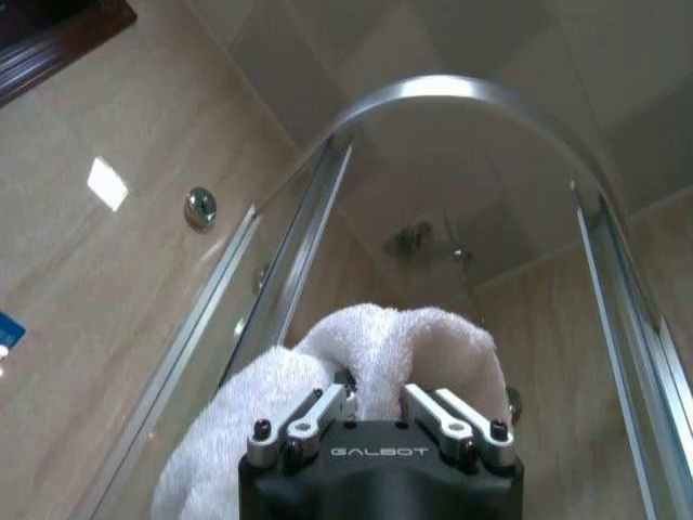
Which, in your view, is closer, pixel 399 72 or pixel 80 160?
pixel 80 160

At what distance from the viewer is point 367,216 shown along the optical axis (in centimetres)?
146.5

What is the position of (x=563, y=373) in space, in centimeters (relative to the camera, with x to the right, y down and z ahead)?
(66.0, 25.4, 109.1)

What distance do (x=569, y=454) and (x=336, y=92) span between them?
1107mm

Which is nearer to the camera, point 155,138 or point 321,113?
point 155,138

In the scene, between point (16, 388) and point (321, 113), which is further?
point (321, 113)

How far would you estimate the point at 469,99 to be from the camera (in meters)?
0.744

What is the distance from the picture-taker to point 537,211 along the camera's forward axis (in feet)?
4.079

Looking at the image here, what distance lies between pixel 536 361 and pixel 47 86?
4.950ft

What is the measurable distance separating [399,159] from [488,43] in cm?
39.8

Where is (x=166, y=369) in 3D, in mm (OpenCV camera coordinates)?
(-436, 188, 832)

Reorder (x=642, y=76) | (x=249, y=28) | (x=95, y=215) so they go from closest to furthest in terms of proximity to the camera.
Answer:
(x=95, y=215), (x=642, y=76), (x=249, y=28)

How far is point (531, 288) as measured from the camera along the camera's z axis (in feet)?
4.339

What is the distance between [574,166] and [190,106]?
3.580 feet

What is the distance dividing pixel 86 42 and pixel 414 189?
106.2 centimetres

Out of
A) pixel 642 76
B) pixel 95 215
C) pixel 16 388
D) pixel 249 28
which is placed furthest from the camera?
pixel 249 28

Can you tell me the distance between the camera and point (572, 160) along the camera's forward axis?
2.446ft

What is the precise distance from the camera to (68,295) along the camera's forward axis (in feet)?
2.519

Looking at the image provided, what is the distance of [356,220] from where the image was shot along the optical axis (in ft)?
4.889

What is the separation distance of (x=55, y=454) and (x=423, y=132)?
115.8cm

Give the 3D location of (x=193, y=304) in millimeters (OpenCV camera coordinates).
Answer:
(-424, 82, 949)

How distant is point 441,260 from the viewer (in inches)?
57.91

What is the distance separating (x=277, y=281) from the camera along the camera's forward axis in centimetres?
63.4
